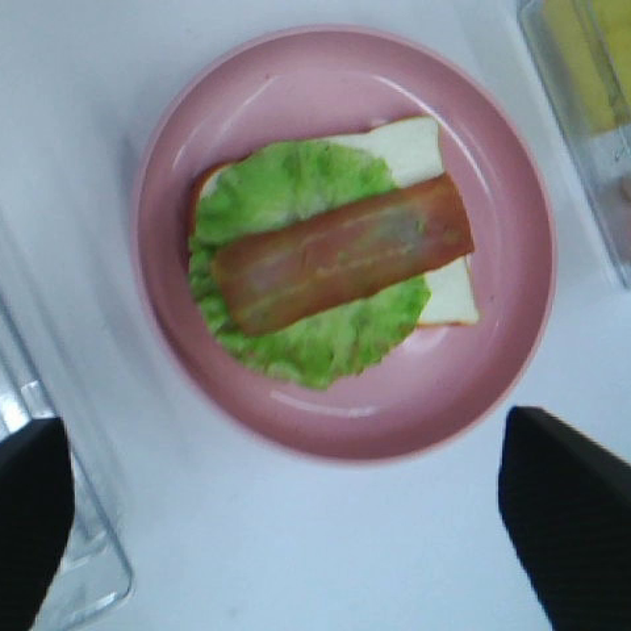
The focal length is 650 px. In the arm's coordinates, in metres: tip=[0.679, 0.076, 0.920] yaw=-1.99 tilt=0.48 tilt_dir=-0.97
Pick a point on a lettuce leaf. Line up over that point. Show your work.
Lettuce leaf: at (292, 180)
Spot straight below the gripper: (164, 369)
Error right in the picture ≈ 0.051 m
Error up in the picture ≈ 0.089 m
Picture right, in the arm's axes = (cos(yaw), sin(yaw)) = (cos(-1.99), sin(-1.99)) = (-0.407, -0.913)
Picture up, in the arm's axes = (-sin(yaw), cos(yaw)) = (0.913, -0.407)
Move = error right * picture right + error up * picture up = 0.051 * (-0.407, -0.913) + 0.089 * (0.913, -0.407) = (0.060, -0.083) m
New position = tip + move = (0.679, 0.076) + (0.060, -0.083) = (0.739, -0.007) m
Length of the move = sqrt(0.060^2 + (-0.083)^2) = 0.102 m
Lined up before the move (within 0.02 m)? 0.102 >= 0.02, so no
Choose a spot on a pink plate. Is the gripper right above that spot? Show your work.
Pink plate: at (309, 82)
Spot straight below the gripper: (164, 369)
Error right in the picture ≈ 0.065 m
Error up in the picture ≈ 0.142 m
Picture right, in the arm's axes = (cos(yaw), sin(yaw)) = (cos(-1.99), sin(-1.99)) = (-0.407, -0.913)
Picture up, in the arm's axes = (-sin(yaw), cos(yaw)) = (0.913, -0.407)
Move = error right * picture right + error up * picture up = 0.065 * (-0.407, -0.913) + 0.142 * (0.913, -0.407) = (0.103, -0.117) m
New position = tip + move = (0.679, 0.076) + (0.103, -0.117) = (0.782, -0.041) m
Length of the move = sqrt(0.103^2 + (-0.117)^2) = 0.156 m
Lined up (within 0.02 m)? 0.156 >= 0.02, so no
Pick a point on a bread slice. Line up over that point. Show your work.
Bread slice: at (406, 143)
Spot straight below the gripper: (164, 369)
Error right in the picture ≈ 0.110 m
Error up in the picture ≈ 0.111 m
Picture right, in the arm's axes = (cos(yaw), sin(yaw)) = (cos(-1.99), sin(-1.99)) = (-0.407, -0.913)
Picture up, in the arm's axes = (-sin(yaw), cos(yaw)) = (0.913, -0.407)
Move = error right * picture right + error up * picture up = 0.110 * (-0.407, -0.913) + 0.111 * (0.913, -0.407) = (0.057, -0.146) m
New position = tip + move = (0.679, 0.076) + (0.057, -0.146) = (0.736, -0.070) m
Length of the move = sqrt(0.057^2 + (-0.146)^2) = 0.157 m
Lined up before the move (within 0.02 m)? 0.157 >= 0.02, so no
